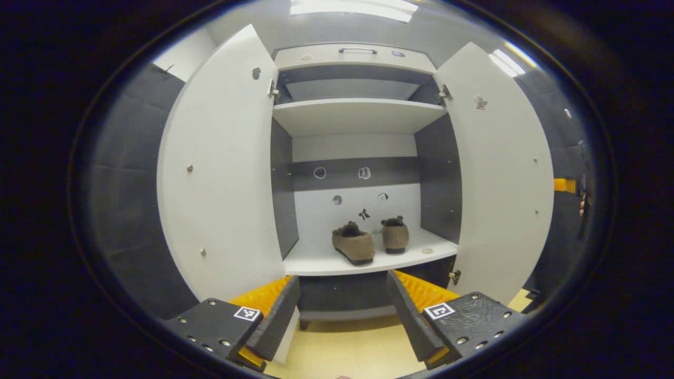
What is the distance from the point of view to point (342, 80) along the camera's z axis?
18.48 inches

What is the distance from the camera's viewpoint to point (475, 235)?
0.32 metres

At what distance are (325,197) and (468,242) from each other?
51.9cm

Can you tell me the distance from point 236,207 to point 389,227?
371mm

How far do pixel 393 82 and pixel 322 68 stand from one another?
26.2 cm

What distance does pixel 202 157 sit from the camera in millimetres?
143

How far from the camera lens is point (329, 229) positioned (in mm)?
633

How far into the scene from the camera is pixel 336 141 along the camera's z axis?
0.63 meters

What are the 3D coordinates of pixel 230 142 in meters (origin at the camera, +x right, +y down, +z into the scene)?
(-0.159, -0.084, 0.203)

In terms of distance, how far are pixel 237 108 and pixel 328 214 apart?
1.682 ft

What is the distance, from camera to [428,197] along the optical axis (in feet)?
1.88

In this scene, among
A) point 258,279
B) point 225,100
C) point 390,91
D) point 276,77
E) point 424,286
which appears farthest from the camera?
point 390,91

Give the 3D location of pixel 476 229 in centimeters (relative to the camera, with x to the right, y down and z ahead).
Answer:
(35.7, 10.9, 31.3)

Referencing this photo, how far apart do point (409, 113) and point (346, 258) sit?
20.55 inches

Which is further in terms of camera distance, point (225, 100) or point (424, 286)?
point (225, 100)

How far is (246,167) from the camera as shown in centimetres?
25.6

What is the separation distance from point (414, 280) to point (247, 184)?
0.28 meters

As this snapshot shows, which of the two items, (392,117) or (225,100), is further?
(392,117)

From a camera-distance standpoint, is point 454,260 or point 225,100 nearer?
point 225,100

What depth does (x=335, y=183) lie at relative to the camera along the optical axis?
2.073 ft

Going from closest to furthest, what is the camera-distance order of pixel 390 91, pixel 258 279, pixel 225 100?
1. pixel 225 100
2. pixel 258 279
3. pixel 390 91

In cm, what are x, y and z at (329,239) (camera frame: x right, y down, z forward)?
(-3.1, 20.0, 60.3)

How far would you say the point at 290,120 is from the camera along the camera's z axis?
470 millimetres
